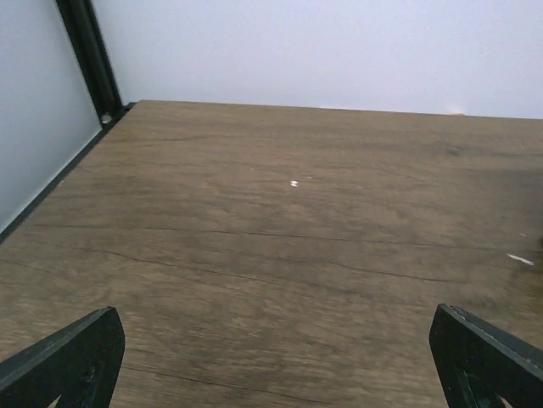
Please report the distance between the lens and the point at (110, 300). Report lengths in inches. 8.3 inches
checking depth order, the point at (338, 333) or the point at (484, 46) nearer the camera? the point at (338, 333)
What's the distance to the point at (326, 256) from the camera position? Report lengths in inches. 9.4 inches
Please determine whether the point at (142, 275) is closer to the camera than the point at (262, 17). yes
Q: distance between the point at (262, 17) and the point at (452, 31)? Report lengths in inches. 8.7 inches
What depth would a depth sensor at the camera report for the point at (452, 31)? Report lengths in inches. 14.9 inches
I need the actual distance from the point at (338, 333) to the point at (142, 275), not the on-screen one. Report lengths in inches. 5.3 inches
